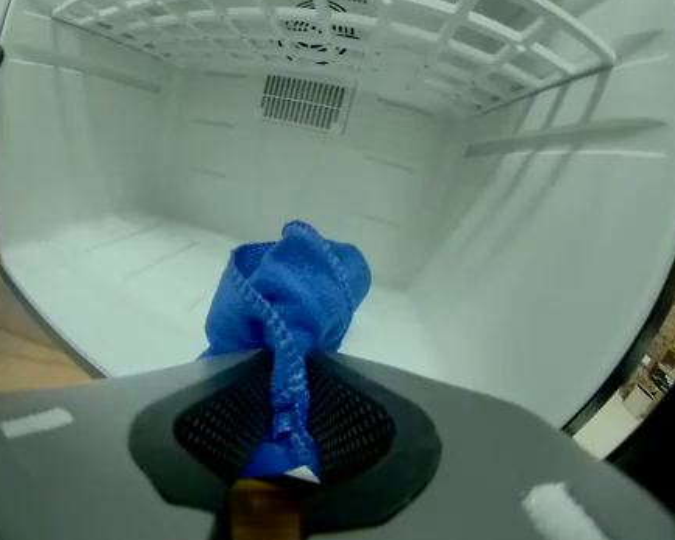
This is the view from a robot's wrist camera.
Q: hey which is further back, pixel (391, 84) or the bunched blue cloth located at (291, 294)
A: Out of pixel (391, 84) and the bunched blue cloth located at (291, 294), the one further from the camera is pixel (391, 84).
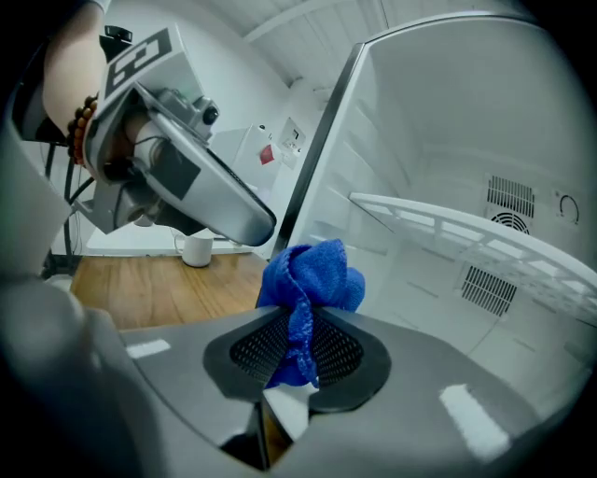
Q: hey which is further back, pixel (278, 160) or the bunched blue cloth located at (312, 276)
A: Out of pixel (278, 160) and the bunched blue cloth located at (312, 276), the one further from the camera is pixel (278, 160).
